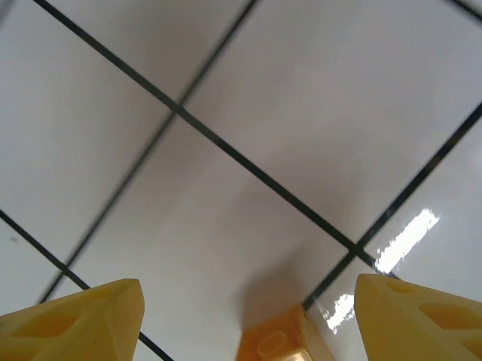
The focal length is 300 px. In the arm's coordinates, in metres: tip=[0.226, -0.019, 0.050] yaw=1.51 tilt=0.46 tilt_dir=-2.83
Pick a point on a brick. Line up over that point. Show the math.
Brick: pixel (275, 342)
Spot straight below the gripper: (262, 256)
Error right in the picture ≈ 0.007 m
Error up in the picture ≈ -0.028 m
Picture right, in the arm's axes = (cos(yaw), sin(yaw)) = (cos(1.51), sin(1.51)) = (0.061, 0.998)
Picture up, in the arm's axes = (-sin(yaw), cos(yaw)) = (-0.998, 0.061)
Move = error right × picture right + error up × picture up = 0.007 × (0.061, 0.998) + (-0.028) × (-0.998, 0.061) = (0.028, 0.005) m
Target = tip + move = (0.226, -0.019) + (0.028, 0.005) = (0.254, -0.014) m
Length of the move = √(0.028² + 0.005²) = 0.028 m
Lined up before the move (within 0.02 m)? 0.028 ≥ 0.02, so no
